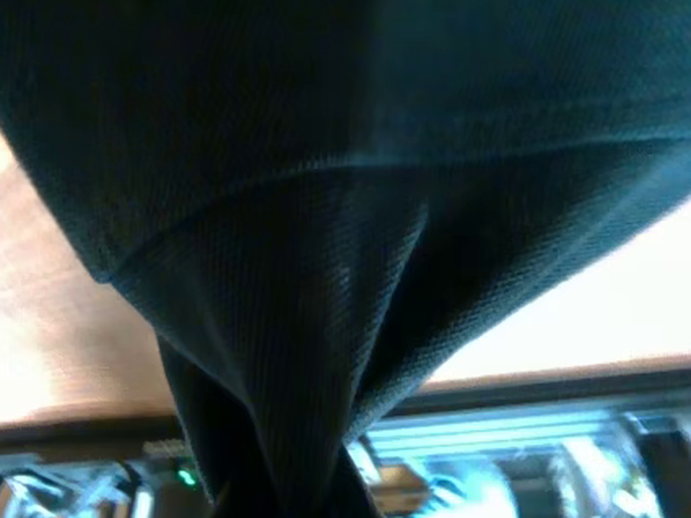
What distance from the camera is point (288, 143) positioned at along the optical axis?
0.13 meters

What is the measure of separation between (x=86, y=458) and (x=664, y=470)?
1.040ft

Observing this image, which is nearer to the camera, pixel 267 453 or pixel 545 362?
pixel 267 453

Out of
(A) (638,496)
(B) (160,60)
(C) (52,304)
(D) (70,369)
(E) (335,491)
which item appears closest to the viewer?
(E) (335,491)

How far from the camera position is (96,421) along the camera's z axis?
318 mm

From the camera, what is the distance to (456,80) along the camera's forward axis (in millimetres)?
132

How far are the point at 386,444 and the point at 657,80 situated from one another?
8.85 inches

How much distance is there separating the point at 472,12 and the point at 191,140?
72mm

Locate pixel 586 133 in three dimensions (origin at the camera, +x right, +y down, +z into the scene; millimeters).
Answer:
(62, -33, 142)

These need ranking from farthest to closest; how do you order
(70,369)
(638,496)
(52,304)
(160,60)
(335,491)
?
(638,496)
(70,369)
(52,304)
(160,60)
(335,491)

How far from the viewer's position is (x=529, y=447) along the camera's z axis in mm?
301

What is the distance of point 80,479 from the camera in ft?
1.07

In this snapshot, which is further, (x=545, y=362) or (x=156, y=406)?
(x=156, y=406)

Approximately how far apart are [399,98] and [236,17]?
4.3 cm

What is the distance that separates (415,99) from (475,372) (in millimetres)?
180

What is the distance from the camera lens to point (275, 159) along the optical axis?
0.429ft

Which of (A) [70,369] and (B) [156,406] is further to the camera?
(B) [156,406]

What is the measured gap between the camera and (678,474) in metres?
0.28

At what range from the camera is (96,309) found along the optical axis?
0.705ft

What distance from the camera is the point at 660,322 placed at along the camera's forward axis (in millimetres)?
239

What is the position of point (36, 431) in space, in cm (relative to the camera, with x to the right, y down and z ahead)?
(-20.3, 11.3, 32.9)

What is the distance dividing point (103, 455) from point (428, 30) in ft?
0.94

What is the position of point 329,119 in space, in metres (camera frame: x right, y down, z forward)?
(-0.004, -0.035, 0.131)
